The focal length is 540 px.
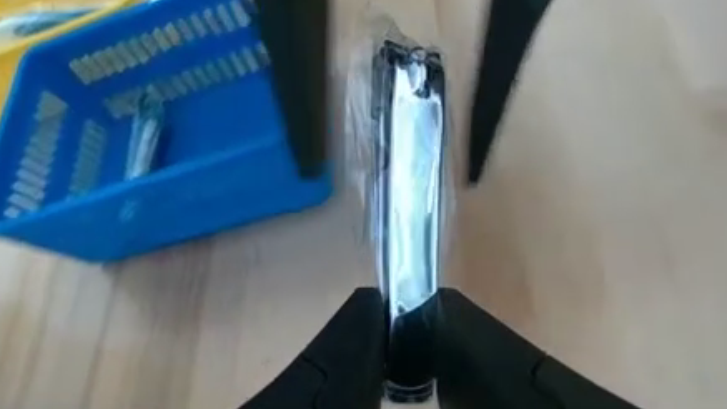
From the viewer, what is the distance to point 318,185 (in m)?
0.219

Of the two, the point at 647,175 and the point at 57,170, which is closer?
the point at 647,175

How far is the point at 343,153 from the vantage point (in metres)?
0.245

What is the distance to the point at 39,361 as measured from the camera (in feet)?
0.780

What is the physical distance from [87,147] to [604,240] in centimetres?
24.7

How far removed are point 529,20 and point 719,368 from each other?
12.0 cm

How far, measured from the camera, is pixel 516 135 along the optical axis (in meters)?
0.222

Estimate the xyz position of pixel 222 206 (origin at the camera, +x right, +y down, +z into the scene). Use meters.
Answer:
(-0.057, 0.001, 0.215)

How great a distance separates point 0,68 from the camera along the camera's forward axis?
0.289 m

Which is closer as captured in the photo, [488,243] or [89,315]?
[488,243]

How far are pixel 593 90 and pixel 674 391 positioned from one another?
0.395 ft

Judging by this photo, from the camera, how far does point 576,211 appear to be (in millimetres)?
196

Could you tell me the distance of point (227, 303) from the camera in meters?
0.223

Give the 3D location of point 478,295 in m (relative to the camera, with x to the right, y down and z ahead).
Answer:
(0.041, 0.032, 0.191)

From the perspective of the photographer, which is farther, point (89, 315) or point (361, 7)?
point (361, 7)

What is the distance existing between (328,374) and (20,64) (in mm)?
264

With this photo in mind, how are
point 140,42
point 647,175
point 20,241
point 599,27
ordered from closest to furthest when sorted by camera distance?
point 647,175 → point 20,241 → point 599,27 → point 140,42

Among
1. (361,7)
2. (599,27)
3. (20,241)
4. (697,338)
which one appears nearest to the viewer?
(697,338)

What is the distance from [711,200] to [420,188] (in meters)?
0.129

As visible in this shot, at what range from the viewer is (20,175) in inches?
9.33

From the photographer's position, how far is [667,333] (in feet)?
0.545

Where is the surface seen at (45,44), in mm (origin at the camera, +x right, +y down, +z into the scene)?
(-155, -78, 262)

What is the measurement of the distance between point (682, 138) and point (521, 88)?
2.59 inches
